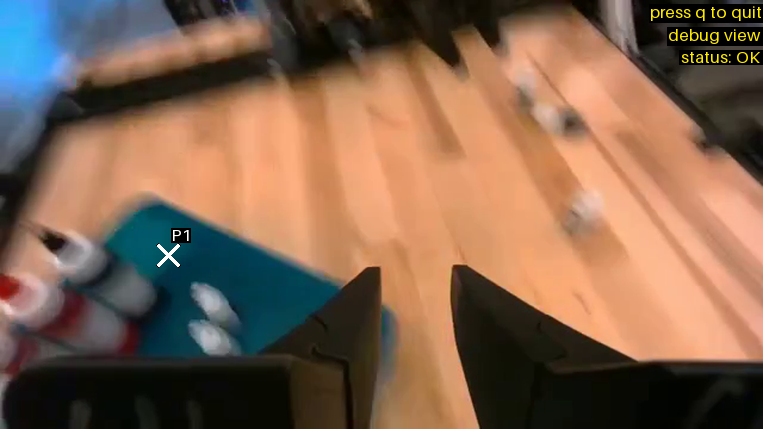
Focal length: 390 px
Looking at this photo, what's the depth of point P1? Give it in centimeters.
Close to 36.3 centimeters.
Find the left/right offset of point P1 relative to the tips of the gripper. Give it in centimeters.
About 21.5 centimeters to the left.
